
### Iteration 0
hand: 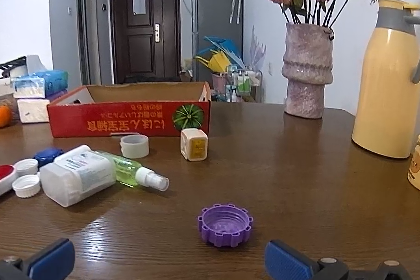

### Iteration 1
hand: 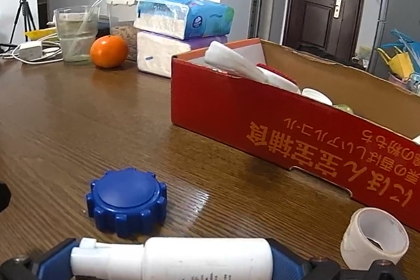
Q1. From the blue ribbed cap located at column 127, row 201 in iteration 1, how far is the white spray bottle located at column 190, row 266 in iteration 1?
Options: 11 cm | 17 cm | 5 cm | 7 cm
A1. 7 cm

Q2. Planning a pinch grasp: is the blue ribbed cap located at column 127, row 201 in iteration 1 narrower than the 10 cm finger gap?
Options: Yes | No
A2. Yes

